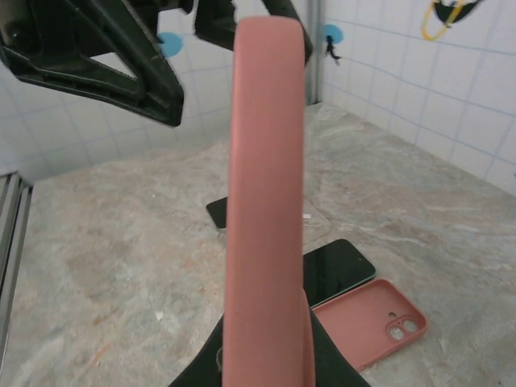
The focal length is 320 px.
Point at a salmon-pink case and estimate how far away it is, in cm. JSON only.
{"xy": [369, 322], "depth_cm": 33.4}
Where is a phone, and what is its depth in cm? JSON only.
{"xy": [335, 268], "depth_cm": 38.7}
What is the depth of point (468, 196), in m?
0.49
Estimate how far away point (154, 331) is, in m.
0.35
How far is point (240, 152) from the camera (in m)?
0.04
